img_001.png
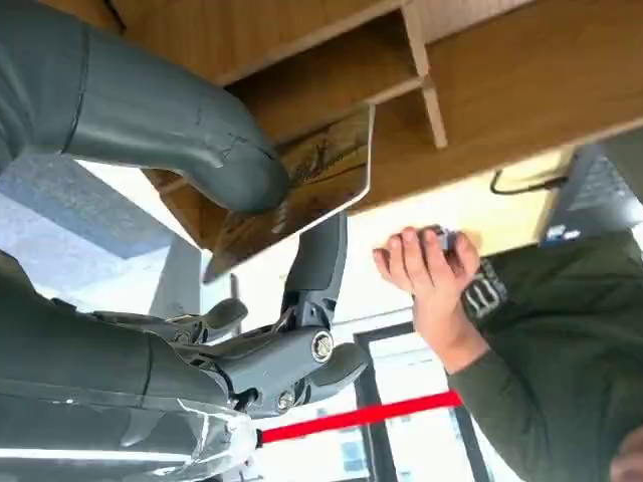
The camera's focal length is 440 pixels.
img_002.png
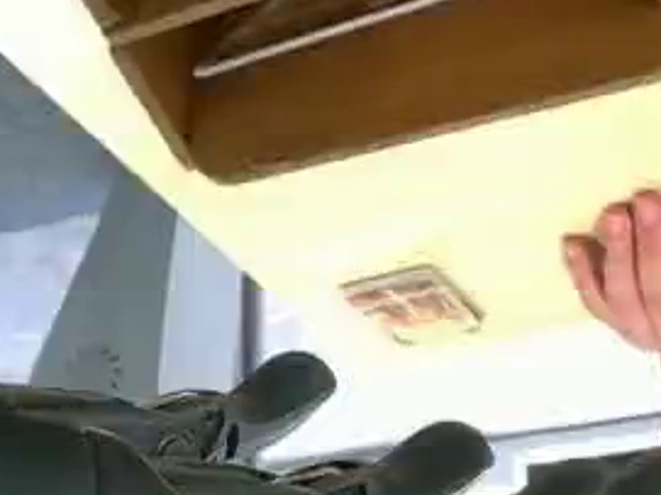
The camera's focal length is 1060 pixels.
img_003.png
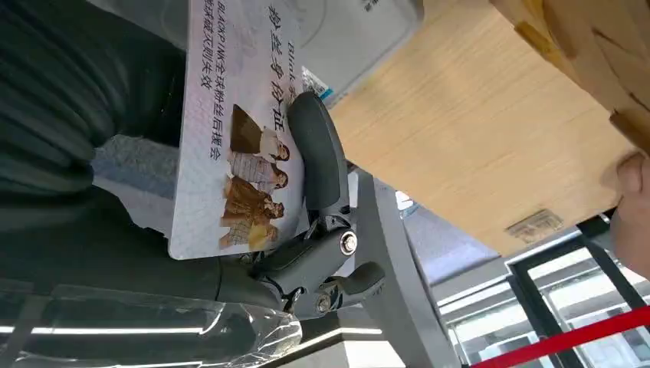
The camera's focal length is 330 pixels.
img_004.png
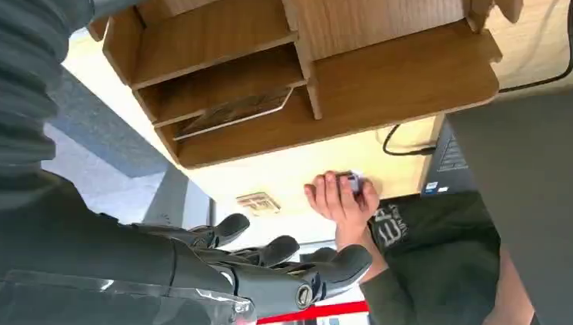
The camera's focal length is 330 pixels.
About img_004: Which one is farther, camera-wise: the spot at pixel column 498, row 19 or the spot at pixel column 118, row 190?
The spot at pixel column 118, row 190.
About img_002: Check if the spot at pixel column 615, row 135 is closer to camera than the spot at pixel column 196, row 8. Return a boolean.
False
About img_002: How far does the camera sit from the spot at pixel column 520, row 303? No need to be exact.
About 24 inches.
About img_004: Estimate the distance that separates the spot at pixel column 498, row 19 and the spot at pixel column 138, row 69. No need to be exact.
About 12 inches.
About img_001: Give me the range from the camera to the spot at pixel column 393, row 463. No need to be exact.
About 124 inches.
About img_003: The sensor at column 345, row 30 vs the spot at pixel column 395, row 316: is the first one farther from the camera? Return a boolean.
False
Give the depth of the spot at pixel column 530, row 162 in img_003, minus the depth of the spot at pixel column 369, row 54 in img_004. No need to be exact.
4 inches.
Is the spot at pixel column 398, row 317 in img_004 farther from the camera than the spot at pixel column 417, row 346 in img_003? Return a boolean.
False
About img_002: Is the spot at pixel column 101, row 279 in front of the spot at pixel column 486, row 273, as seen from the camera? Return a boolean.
False
